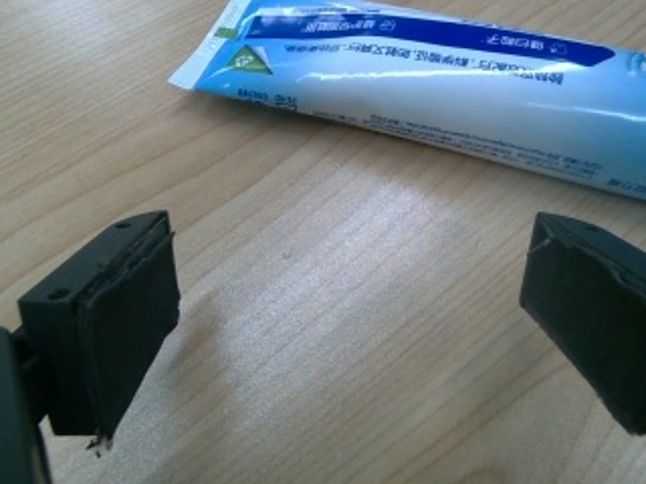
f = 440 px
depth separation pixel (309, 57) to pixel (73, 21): 32 mm
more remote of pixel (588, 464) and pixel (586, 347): Pixel (588, 464)
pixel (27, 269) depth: 122 mm
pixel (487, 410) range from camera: 110 mm
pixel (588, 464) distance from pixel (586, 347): 45 mm
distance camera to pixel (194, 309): 119 mm
